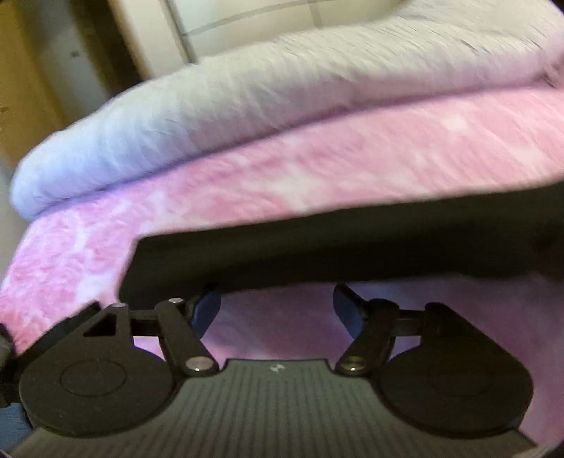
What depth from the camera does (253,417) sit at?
4.4 cm

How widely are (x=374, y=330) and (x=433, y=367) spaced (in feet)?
0.089

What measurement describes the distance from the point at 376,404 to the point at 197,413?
39mm

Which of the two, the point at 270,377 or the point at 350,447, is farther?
the point at 270,377

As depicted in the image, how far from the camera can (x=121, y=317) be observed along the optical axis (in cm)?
8.0

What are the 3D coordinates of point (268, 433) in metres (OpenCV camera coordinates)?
(-0.003, 0.040, 0.040)

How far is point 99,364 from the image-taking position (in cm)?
5.1

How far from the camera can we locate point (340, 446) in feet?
0.117

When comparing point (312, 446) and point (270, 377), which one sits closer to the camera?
point (312, 446)

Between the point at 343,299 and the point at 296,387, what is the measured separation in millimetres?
68

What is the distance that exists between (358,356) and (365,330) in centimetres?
1.5

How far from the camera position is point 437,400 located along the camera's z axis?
0.042 meters

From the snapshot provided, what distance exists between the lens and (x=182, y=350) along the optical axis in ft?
0.223

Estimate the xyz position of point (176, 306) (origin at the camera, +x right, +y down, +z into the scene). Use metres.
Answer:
(-0.043, 0.031, 0.098)

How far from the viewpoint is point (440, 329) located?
0.248 ft

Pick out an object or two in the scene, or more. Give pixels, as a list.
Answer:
- quilt (282, 88)
- black garment (353, 247)

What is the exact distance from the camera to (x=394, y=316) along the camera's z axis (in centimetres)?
8.9
